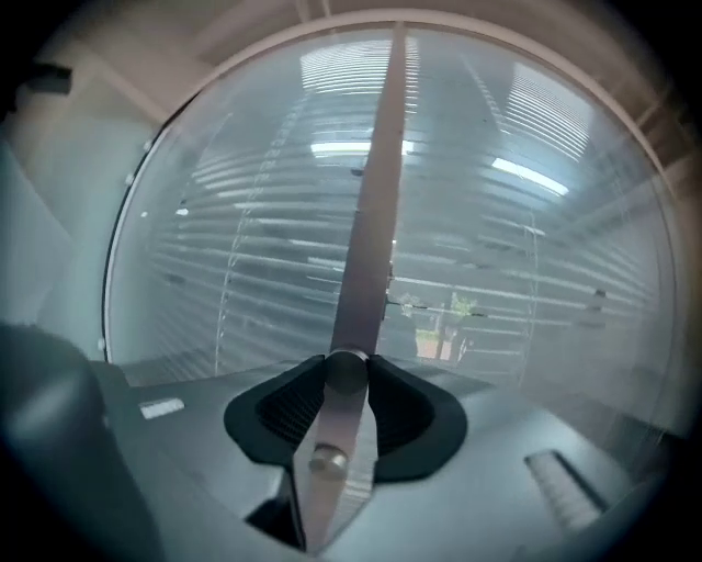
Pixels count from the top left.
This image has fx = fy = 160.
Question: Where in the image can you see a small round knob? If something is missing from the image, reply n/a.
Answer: <346, 372>

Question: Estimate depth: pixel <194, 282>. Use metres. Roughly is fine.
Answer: 0.21 m

